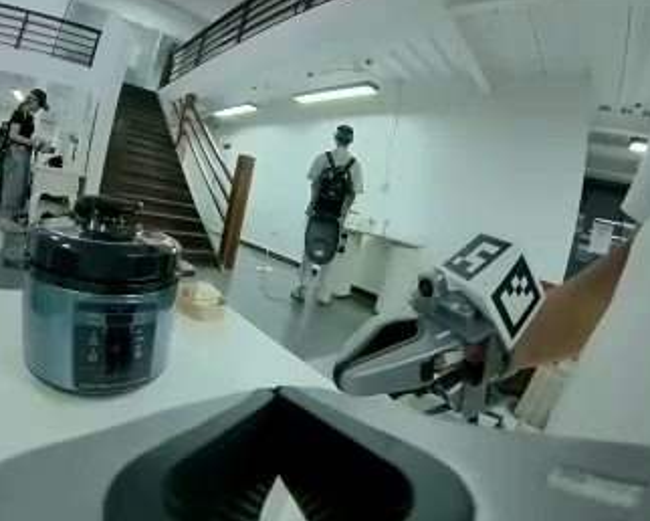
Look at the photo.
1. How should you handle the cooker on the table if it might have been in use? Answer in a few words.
Carefully, as it may be hot.
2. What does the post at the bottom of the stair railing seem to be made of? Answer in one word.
Wood
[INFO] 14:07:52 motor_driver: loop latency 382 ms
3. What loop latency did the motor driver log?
The motor driver logged a loop latency of 382 ms.
4. How far does the spot at 430,380 sit from the cooker @ 97,318, in meters?
0.38
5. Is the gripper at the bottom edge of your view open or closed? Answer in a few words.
It looks open.
